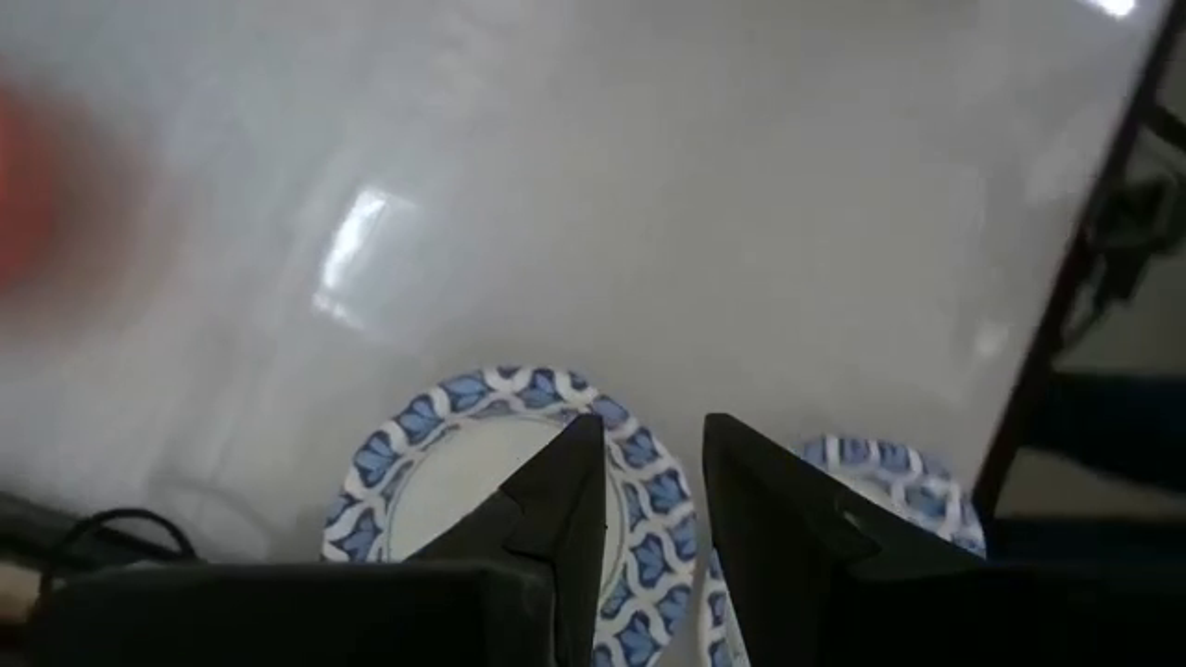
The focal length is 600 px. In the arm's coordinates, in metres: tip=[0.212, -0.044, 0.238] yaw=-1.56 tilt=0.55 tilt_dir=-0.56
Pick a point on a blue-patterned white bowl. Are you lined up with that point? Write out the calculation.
Blue-patterned white bowl: pixel (508, 391)
Going straight down, the gripper lands at: (491, 417)
Offset right in the image ≈ 0.006 m
Offset up in the image ≈ 0.013 m
Image right, in the arm's axes = (cos(yaw), sin(yaw)) = (cos(-1.56), sin(-1.56)) = (0.011, -1.000)
Image up, in the arm's axes = (-sin(yaw), cos(yaw)) = (1.000, 0.011)
Move = offset right · image right + offset up · image up = 0.006 · (0.011, -1.000) + 0.013 · (1.000, 0.011) = (0.013, -0.006) m
New position = tip + move = (0.212, -0.044) + (0.013, -0.006) = (0.225, -0.050) m
Length of the move = √(0.013² + (-0.006)²) = 0.014 m
Lined up (within 0.02 m)? 0.014 < 0.02, so yes
